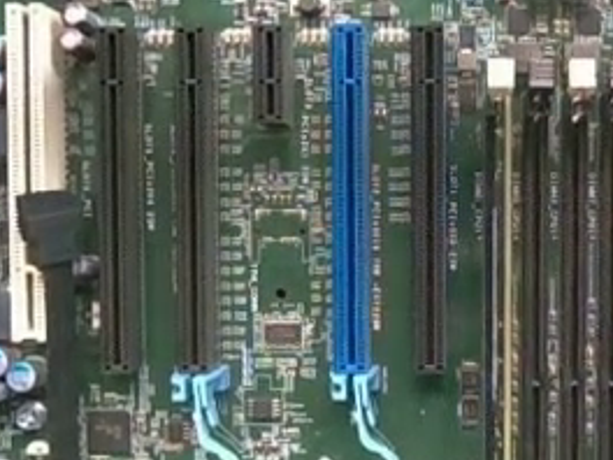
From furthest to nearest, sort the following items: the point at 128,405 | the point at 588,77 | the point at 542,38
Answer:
the point at 128,405 > the point at 542,38 > the point at 588,77

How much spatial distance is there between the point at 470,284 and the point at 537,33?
71mm

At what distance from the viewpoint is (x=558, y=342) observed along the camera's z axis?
24.3 cm

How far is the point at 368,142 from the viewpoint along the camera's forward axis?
0.250m

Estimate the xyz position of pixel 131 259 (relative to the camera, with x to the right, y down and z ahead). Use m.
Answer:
(-0.046, 0.008, 0.257)

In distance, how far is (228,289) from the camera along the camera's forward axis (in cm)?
25.9

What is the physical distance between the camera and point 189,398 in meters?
0.248

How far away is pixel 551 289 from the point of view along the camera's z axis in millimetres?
243

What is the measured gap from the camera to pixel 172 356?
262 mm

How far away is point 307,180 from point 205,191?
27 mm

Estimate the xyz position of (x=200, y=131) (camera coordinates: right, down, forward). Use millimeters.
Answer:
(-27, -26, 250)

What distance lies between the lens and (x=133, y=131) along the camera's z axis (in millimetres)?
256

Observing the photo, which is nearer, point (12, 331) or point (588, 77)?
point (588, 77)

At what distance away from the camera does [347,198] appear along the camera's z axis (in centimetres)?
24.7

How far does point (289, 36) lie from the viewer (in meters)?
0.250

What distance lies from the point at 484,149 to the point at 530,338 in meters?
0.053

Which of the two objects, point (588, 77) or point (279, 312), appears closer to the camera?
point (588, 77)

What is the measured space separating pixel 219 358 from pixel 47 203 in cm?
6.0

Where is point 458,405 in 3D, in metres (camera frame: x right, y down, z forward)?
(0.042, 0.048, 0.249)

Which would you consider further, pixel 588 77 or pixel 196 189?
pixel 196 189

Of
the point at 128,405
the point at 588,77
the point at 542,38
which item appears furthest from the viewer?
the point at 128,405
